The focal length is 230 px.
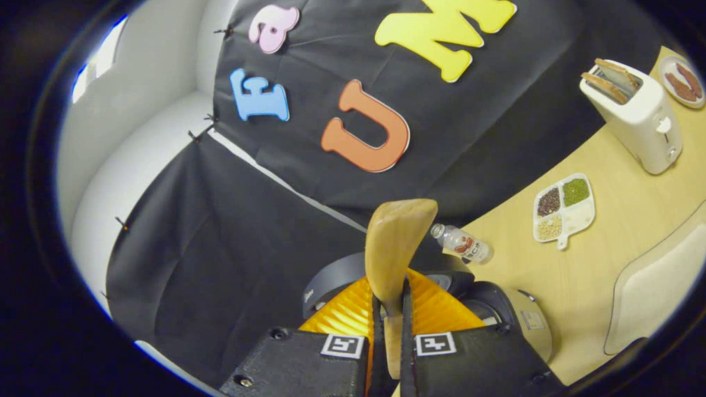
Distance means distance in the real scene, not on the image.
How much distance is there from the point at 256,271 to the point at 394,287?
3.930ft

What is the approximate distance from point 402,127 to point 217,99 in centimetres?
88.4

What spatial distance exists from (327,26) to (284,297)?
1.389 meters

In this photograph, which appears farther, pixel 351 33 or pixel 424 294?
pixel 351 33

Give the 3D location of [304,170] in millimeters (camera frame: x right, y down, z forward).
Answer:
(-196, -126, 888)

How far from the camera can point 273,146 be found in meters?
0.875

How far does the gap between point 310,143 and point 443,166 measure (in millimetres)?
490

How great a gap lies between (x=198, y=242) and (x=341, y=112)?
1.052m

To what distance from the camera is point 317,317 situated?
0.089 meters

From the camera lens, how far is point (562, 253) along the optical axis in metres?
0.288

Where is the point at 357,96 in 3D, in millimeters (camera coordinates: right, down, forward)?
(4, -364, 646)

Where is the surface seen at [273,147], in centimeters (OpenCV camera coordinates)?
(-33.7, -23.3, 87.7)

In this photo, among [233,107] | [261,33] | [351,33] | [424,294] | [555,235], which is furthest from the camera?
[233,107]

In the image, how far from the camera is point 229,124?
881 mm

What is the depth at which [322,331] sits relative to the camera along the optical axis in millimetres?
78

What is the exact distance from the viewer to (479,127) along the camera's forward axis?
522 mm

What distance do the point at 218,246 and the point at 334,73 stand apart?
109.9 cm

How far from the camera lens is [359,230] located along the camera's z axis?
3.183ft

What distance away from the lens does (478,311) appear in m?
0.240

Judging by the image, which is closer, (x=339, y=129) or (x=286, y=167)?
(x=339, y=129)

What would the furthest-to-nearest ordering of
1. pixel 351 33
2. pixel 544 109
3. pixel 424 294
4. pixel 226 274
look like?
pixel 226 274
pixel 351 33
pixel 544 109
pixel 424 294

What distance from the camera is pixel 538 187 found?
1.504ft
